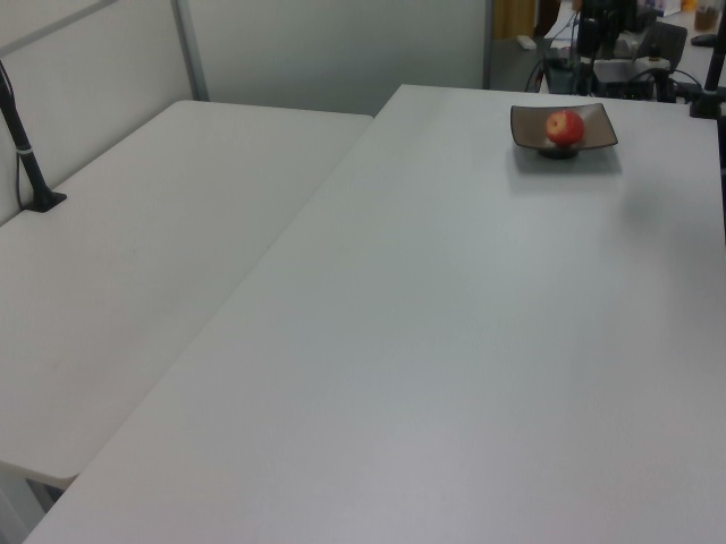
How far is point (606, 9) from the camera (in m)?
1.163
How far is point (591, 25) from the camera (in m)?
1.160
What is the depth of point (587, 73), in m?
1.220
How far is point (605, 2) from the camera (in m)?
1.158
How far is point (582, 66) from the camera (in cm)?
121.9
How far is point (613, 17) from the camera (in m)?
1.205
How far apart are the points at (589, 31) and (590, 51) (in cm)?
3.3
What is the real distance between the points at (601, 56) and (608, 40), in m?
0.032
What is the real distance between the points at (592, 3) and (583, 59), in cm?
9.1
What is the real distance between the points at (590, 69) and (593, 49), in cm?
3.7
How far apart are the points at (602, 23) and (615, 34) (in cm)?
8.4
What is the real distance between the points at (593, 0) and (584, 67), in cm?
11.0
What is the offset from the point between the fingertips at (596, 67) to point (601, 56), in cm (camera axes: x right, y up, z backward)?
2.0, 2.9, -2.7
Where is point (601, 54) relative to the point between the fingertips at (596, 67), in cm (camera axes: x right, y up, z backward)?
1.9, 3.1, -2.6
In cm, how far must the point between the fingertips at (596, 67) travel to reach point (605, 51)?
4.6
